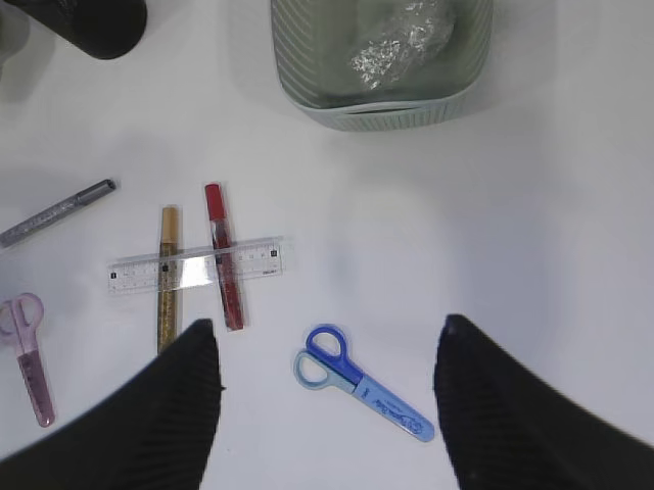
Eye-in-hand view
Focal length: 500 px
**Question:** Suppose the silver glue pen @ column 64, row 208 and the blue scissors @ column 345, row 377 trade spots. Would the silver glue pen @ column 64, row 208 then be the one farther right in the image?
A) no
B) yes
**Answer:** B

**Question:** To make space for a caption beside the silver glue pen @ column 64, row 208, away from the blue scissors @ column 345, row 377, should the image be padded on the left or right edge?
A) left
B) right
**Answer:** A

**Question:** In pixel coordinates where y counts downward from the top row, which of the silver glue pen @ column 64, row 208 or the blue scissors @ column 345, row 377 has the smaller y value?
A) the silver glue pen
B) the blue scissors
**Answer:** A

